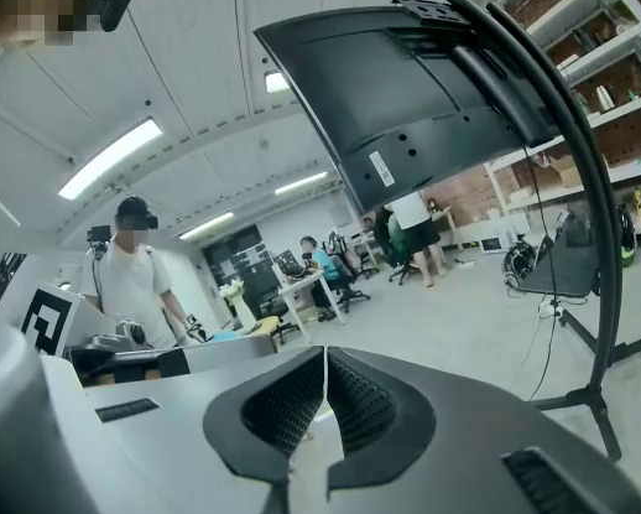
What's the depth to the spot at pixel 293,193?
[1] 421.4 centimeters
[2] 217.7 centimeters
1
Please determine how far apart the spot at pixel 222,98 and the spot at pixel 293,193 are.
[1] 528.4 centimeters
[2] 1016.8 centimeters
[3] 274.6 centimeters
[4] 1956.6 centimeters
3
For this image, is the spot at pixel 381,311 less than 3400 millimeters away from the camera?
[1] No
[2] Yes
2
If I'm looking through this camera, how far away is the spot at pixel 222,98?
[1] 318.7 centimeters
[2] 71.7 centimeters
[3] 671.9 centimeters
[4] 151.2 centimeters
4
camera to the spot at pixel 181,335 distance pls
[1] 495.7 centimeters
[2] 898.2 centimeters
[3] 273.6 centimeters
3
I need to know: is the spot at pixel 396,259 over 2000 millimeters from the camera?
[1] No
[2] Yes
2
